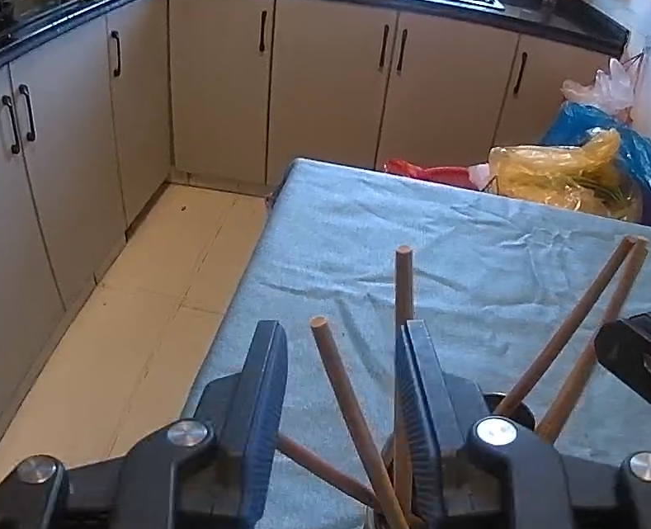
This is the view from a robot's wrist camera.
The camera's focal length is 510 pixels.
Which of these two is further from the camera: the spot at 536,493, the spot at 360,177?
the spot at 360,177
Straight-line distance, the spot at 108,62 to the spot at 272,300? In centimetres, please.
approx. 104.0 cm
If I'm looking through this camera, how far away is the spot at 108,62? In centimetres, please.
approx. 115.9 cm
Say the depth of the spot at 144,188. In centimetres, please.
approx. 159.9 cm
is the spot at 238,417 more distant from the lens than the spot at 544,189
no
